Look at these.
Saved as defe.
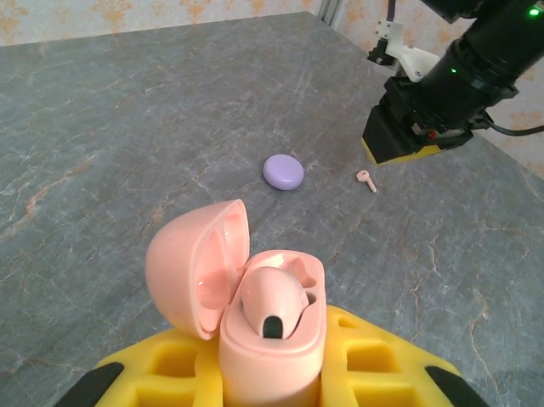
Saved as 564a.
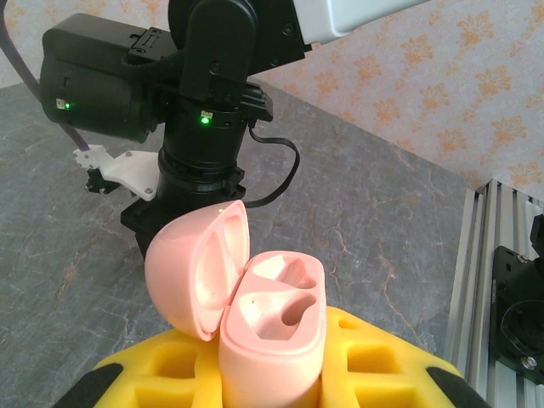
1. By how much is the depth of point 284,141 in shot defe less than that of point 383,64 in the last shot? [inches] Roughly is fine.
8
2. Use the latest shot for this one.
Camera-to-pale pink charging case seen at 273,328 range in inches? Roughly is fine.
3
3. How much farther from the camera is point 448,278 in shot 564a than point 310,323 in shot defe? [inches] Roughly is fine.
15
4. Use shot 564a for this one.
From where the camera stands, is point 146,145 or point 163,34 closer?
point 163,34
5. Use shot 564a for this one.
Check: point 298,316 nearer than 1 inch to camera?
no
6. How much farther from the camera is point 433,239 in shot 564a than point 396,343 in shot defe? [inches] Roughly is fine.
16
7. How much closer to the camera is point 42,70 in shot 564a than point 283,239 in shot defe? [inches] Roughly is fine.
6
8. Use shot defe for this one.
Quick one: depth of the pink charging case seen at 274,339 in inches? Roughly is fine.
2
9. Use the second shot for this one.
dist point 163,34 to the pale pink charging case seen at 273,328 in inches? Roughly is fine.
8
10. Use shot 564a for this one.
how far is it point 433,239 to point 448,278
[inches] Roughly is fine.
3
